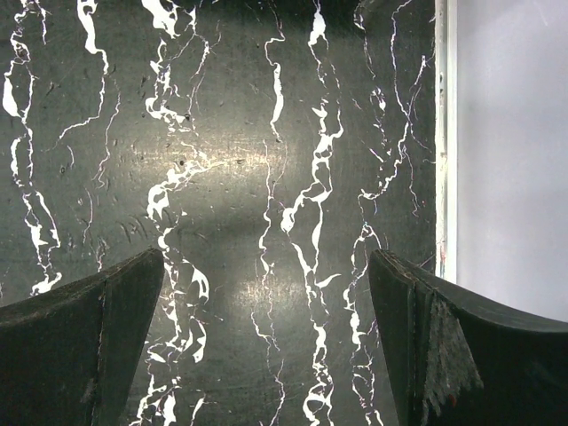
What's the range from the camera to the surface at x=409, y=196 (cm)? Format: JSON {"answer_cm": 31.7}
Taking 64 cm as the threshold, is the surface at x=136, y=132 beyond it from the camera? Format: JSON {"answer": false}
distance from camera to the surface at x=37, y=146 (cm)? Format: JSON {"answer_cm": 25.6}
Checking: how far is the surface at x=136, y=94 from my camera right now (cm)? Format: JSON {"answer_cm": 26.7}
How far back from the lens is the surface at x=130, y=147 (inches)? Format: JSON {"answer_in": 10.6}
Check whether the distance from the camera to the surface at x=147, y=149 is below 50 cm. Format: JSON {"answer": true}
